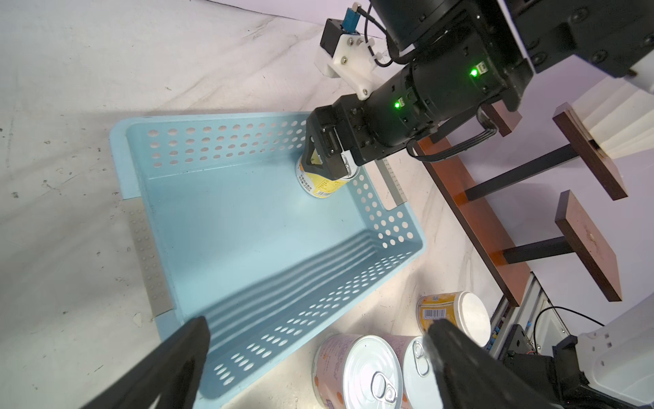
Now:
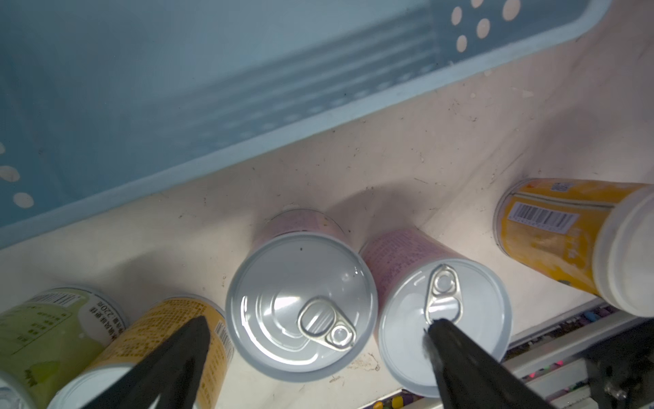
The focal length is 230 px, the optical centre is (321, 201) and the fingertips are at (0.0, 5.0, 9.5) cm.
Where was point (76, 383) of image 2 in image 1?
out of view
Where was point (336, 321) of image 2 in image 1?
[386, 385]
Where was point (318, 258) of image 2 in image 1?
[372, 348]
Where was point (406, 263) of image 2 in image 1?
[401, 346]
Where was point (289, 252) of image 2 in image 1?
[361, 348]
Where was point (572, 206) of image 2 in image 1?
[442, 305]
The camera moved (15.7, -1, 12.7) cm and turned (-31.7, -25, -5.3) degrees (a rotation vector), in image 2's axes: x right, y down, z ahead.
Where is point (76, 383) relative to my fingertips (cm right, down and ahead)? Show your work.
In image 1: out of view, so can't triangulate
Depth ~ 10.9 cm
Right of the camera ~ -11.7 cm
Down from the camera ~ 8.1 cm
Offset = (right, down, depth) - fingertips = (-11.7, 8.1, 10.9) - (0.0, 5.0, 9.5) = (-11.7, 3.1, 1.4) cm
Between the fingers? no
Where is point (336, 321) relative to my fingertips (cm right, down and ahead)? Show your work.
In image 1: (386, 385)
Lens distortion: small
With the camera's turn undone = (386, 385) rotated by (31.7, 25, 5.3) degrees = (472, 254)
Shift in x = 472 - 336 = 136 px
Pixels from centre = 472 - 321 = 151 px
Depth = (focal length * move right - pixels from centre * move ahead) / shift = (230 * 15.7 - 151 * 12.7) / 136 = (3611 - 1917.7) / 136 = 1693.3 / 136 = 12.5 cm
Right of the camera ~ 0.8 cm
Down from the camera ~ 6.0 cm
Offset = (right, down, depth) - fingertips = (0.8, 6.0, 12.5) - (0.0, 5.0, 9.5) = (0.8, 1.0, 3.0) cm
Between the fingers? no
